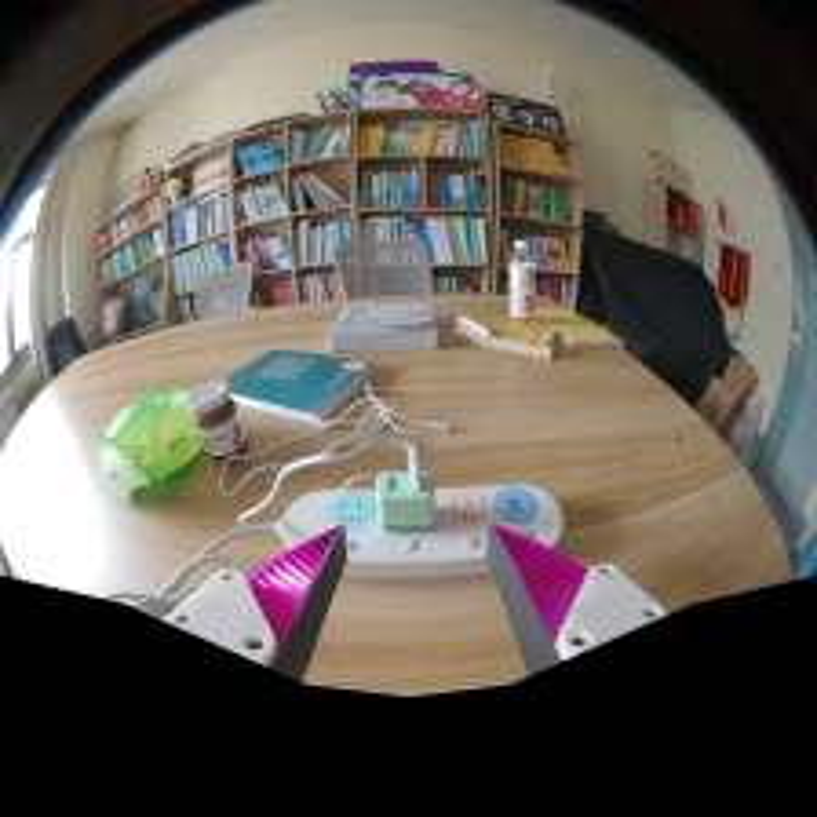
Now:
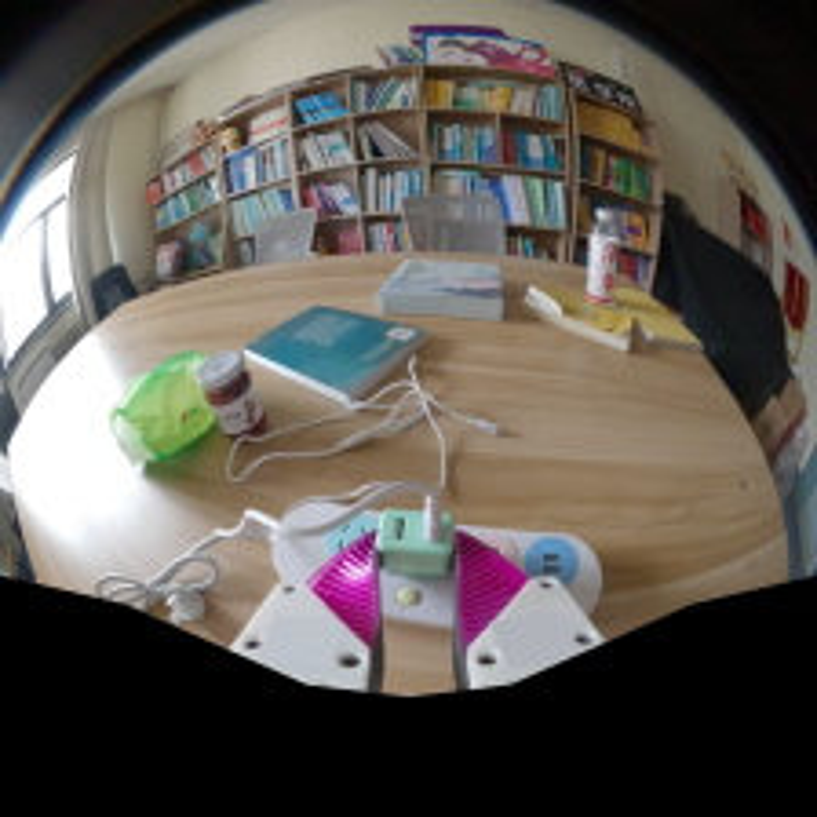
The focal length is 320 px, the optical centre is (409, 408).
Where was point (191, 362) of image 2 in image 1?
[175, 395]
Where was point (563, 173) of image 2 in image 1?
[484, 209]
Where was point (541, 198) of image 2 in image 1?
[464, 236]
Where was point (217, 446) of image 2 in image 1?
[203, 471]
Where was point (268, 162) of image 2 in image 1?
[208, 215]
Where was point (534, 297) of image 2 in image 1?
[464, 325]
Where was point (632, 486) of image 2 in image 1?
[571, 453]
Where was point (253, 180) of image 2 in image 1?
[194, 234]
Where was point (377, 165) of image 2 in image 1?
[309, 217]
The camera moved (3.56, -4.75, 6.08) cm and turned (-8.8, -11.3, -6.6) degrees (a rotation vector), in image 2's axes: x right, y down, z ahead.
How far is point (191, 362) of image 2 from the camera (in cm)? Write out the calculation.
In image 1: (175, 395)
Lens distortion: too large to triangulate
Depth ≈ 32.2 cm
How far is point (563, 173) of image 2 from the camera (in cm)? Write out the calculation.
In image 1: (484, 209)
Lens distortion: too large to triangulate
Depth ≈ 123.6 cm
